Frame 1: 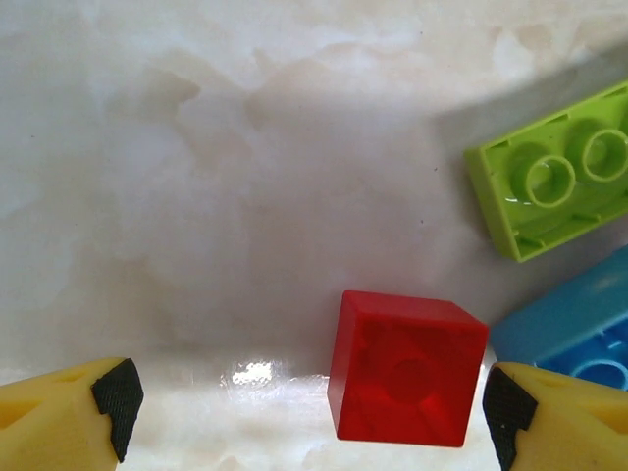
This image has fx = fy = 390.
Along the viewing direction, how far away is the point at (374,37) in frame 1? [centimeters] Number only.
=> 9.9
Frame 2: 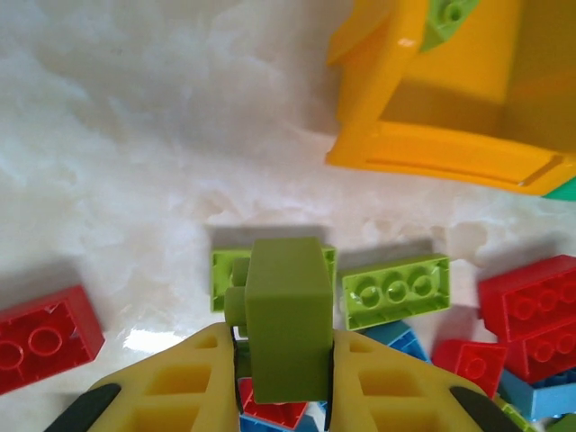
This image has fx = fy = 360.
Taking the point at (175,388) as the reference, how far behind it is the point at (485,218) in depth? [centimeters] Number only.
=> 14.3
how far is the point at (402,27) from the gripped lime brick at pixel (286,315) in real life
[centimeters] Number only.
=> 9.1
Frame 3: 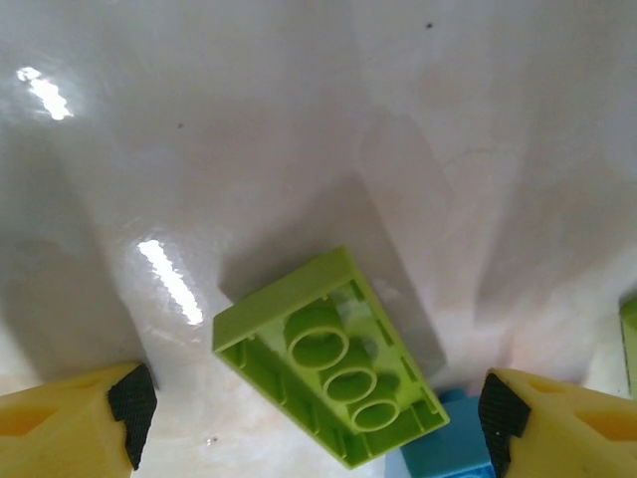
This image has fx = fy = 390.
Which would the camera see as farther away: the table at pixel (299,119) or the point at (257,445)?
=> point at (257,445)
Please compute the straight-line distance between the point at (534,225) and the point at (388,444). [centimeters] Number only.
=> 6.9
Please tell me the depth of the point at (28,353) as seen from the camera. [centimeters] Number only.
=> 8.4
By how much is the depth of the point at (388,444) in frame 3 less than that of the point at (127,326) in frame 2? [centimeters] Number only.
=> 7.3
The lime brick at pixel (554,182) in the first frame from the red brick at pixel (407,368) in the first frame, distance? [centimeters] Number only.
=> 6.2
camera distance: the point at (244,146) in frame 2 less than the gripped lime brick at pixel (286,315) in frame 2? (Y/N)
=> N
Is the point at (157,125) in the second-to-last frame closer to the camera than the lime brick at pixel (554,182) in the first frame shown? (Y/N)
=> N
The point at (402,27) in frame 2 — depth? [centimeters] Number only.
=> 10.6
